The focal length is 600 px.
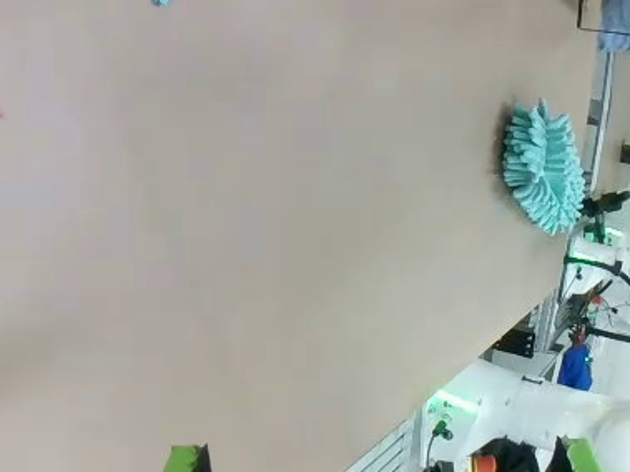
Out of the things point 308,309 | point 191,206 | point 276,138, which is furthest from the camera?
point 308,309

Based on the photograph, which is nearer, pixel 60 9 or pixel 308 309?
pixel 60 9

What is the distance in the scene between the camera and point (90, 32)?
205 millimetres

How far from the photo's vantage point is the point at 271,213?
312 millimetres

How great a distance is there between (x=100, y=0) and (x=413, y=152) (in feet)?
0.89

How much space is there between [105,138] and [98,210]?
0.03m

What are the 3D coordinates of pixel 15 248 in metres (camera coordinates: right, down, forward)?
(-0.106, 0.002, 0.196)

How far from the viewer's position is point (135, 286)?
245mm

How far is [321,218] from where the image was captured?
0.35 meters

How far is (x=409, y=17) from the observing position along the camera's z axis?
38.8 centimetres

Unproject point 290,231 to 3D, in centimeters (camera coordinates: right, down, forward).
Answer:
(-1.4, -0.2, 32.6)

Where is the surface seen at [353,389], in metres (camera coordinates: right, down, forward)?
(0.026, 0.109, 0.418)

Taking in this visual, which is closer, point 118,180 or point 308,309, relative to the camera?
point 118,180

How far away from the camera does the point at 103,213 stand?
0.23m

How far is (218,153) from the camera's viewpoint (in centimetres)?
27.2

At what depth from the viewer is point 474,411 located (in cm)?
93.3

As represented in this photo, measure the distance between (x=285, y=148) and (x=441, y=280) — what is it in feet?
0.84

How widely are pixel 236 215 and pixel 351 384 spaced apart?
182 mm

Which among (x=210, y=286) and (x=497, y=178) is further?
(x=497, y=178)

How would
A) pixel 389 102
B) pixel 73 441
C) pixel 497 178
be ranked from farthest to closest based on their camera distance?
1. pixel 497 178
2. pixel 389 102
3. pixel 73 441

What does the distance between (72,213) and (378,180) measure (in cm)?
22.6

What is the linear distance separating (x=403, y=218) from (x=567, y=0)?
49.8 cm

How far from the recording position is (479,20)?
48.6cm
